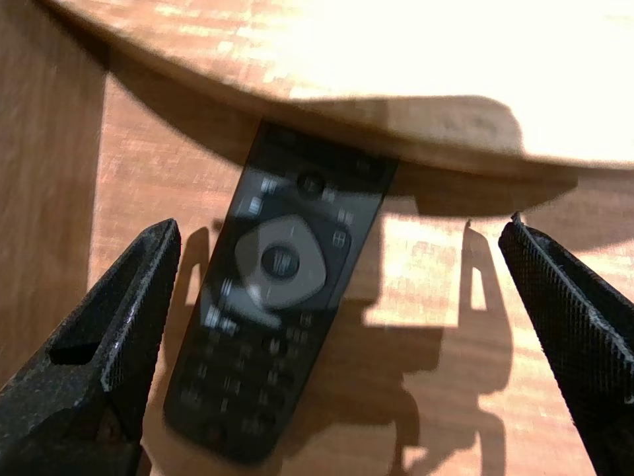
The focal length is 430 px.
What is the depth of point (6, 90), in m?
0.133
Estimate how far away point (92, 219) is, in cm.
19.1
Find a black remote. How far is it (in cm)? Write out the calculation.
Position in the image: (314, 184)
Edge pixels: (208, 266), (333, 318)
Size in pixels = √((333 − 208)² + (318 − 266)²) = 135 px
Physical size ≈ 5.2 cm
Depth = focal length × physical size / size in pixels = 430 × 5.2 / 135 = 16.6 cm
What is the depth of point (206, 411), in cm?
16.7
